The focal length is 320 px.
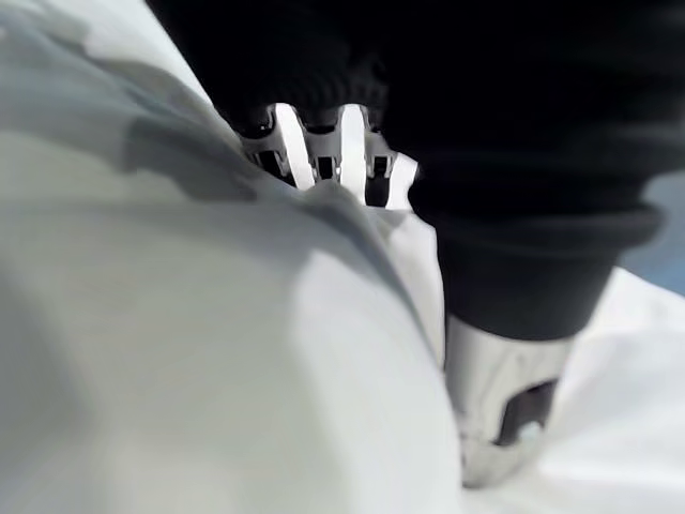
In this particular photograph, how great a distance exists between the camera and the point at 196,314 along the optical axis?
6.0 centimetres

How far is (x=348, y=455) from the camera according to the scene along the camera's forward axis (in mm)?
55

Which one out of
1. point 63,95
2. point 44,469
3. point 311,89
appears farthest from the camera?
point 63,95

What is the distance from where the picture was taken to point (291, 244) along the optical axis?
74 millimetres

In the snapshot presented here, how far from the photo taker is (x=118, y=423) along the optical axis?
0.05 metres

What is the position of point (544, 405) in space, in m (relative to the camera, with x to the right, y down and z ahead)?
(0.048, 0.034, 0.080)

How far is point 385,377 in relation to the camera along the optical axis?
0.208 ft

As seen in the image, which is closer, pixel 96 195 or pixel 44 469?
pixel 44 469

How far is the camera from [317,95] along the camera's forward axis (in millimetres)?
74

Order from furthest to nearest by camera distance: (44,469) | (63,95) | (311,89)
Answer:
1. (63,95)
2. (311,89)
3. (44,469)

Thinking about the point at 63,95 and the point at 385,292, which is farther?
the point at 63,95

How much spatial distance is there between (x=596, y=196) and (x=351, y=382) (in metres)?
0.05

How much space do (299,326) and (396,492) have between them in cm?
3.3

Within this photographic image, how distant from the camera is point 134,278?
6.2 centimetres

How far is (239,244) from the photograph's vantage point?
7.3cm

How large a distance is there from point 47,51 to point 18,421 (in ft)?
0.49

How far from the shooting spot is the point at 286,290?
0.07 meters

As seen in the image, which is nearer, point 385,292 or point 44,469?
point 44,469

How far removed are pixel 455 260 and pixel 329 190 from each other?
4.8 centimetres

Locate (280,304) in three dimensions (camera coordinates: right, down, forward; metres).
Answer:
(-0.014, 0.007, 0.064)

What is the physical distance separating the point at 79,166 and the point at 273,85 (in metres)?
0.05

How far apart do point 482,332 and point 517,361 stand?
0.01 metres

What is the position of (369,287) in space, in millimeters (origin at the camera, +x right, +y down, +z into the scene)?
(4, 5, 73)
